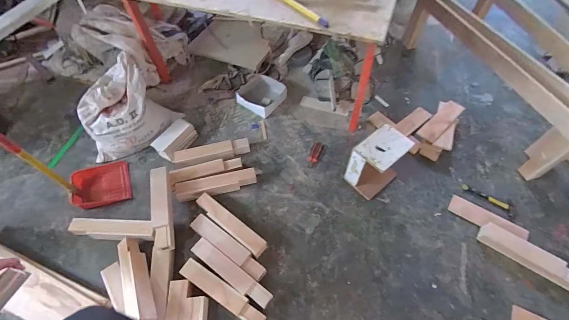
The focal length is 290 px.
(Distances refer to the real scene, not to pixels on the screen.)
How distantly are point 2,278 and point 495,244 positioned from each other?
1837mm

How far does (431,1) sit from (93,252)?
2512mm

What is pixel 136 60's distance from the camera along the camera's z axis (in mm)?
1961

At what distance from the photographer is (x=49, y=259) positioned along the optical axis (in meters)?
1.413

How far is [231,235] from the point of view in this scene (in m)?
1.429

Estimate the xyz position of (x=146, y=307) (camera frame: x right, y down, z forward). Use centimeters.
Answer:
(-60.9, 65.4, 127.3)

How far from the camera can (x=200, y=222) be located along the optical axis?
147.2cm

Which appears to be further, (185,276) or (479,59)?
(479,59)

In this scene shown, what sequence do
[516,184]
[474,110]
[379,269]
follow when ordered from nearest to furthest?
[379,269] < [516,184] < [474,110]

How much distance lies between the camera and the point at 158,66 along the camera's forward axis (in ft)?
7.374

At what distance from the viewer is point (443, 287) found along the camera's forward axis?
1324 millimetres

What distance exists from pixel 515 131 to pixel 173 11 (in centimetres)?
265.3

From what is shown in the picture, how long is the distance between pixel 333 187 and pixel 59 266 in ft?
4.733

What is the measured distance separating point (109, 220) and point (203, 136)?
0.732 m

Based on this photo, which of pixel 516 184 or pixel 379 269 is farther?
pixel 516 184

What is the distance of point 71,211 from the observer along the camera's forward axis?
156.1 cm

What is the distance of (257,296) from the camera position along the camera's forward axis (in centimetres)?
128.0

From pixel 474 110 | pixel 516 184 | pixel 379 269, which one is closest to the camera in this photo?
pixel 379 269

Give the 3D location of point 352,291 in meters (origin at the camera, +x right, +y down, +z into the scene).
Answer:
(0.317, 0.619, 1.350)

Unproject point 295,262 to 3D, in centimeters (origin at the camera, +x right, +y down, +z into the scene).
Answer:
(5.6, 50.8, 142.2)

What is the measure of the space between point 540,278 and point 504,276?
15.4cm

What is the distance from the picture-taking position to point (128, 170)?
1720mm
